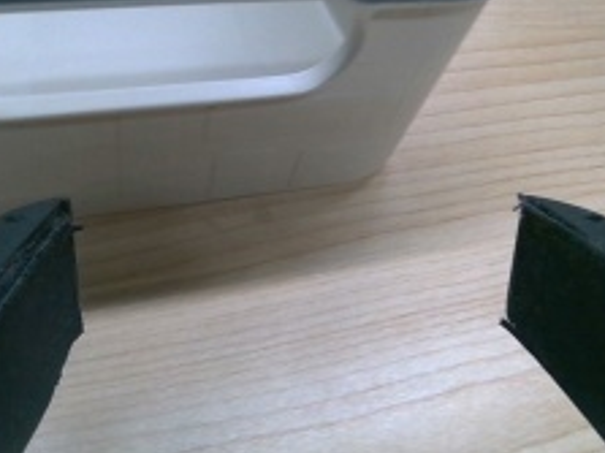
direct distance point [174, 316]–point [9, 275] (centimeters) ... 8.2
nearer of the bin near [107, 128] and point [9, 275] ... point [9, 275]
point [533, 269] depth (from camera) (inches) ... 3.8
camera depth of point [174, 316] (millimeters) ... 152
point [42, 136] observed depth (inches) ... 4.9
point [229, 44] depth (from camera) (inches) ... 8.5
